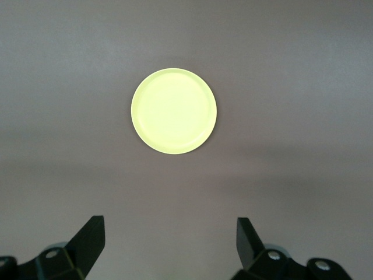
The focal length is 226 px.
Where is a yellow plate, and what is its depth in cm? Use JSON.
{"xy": [173, 111], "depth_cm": 50.3}
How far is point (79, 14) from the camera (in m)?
0.474
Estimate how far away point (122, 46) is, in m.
0.483
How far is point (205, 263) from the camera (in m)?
0.576
